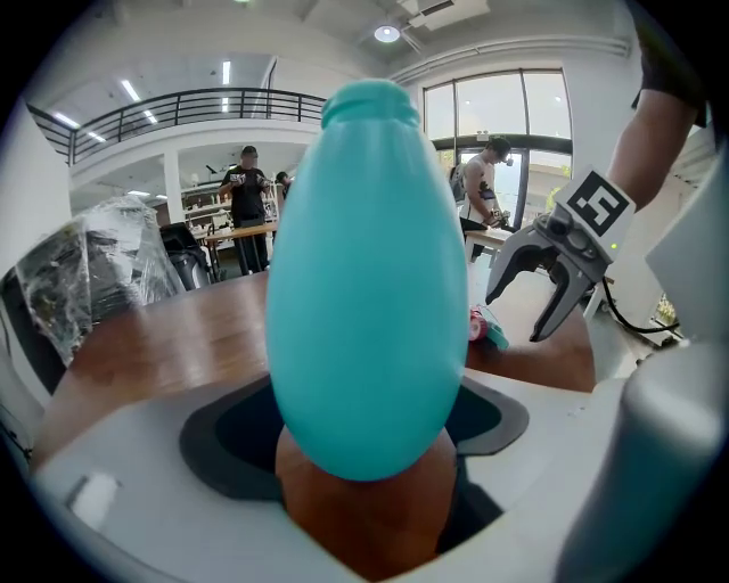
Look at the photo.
[request] is point (502, 287) nearer to camera compared to point (219, 206)
Return a boolean.
[reply] True
[request] Given point (248, 338) and point (231, 319), return the one farther from the camera.
[reply] Point (231, 319)
[request] At what distance from the camera does point (247, 223) appear, in centimeters?
[reply] 152.4 cm
[request] How far off is point (486, 284) from whoever took this picture, in centimeters?
[reply] 34.4 cm
[request] Checking: how far is point (515, 247) from my camera right now, in centimeters?
[reply] 16.7 cm
